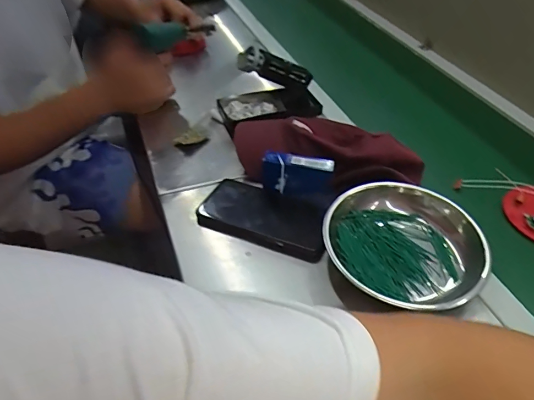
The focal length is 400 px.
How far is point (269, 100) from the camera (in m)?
0.624
